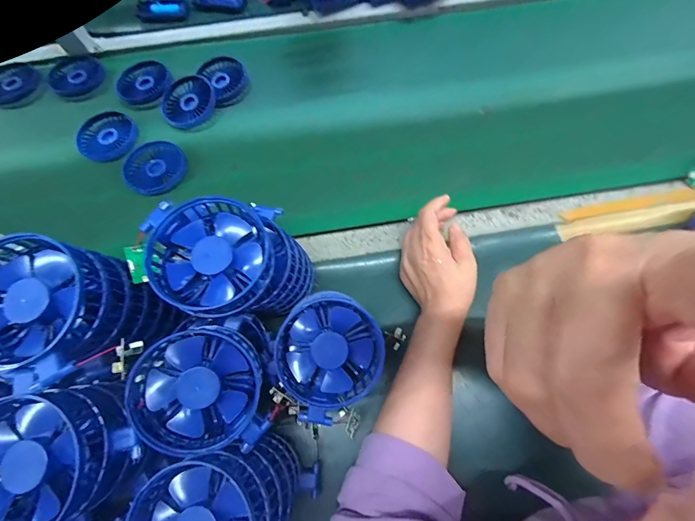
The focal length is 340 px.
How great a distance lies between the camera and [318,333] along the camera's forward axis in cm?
29.2

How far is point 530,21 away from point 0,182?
867mm

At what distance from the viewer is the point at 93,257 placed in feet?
0.831

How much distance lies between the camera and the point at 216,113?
53.3 centimetres

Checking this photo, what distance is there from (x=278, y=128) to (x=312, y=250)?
0.244 meters

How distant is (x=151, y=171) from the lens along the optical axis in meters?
0.485

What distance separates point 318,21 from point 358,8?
0.072 metres

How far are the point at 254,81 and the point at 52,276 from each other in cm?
43.2

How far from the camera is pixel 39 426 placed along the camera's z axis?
9.14 inches

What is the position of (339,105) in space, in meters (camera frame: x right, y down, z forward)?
(-0.014, -0.256, 0.566)

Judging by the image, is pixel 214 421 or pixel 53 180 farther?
pixel 53 180

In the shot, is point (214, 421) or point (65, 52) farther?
point (65, 52)

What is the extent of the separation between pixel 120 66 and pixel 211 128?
0.206 m

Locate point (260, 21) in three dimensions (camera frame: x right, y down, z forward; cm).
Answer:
(-15.0, -41.2, 58.9)

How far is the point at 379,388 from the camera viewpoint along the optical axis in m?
0.399

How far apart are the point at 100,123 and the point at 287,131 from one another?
27.7 centimetres

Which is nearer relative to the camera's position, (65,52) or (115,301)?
(115,301)

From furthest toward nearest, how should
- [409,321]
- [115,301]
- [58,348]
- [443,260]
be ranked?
1. [409,321]
2. [443,260]
3. [115,301]
4. [58,348]

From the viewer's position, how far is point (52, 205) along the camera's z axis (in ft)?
1.788

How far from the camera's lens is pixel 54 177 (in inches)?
21.48

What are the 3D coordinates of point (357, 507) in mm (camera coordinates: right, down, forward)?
(8, 204, 282)

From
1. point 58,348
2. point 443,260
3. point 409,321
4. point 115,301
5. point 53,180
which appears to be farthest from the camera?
point 53,180

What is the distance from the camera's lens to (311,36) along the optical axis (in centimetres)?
57.5
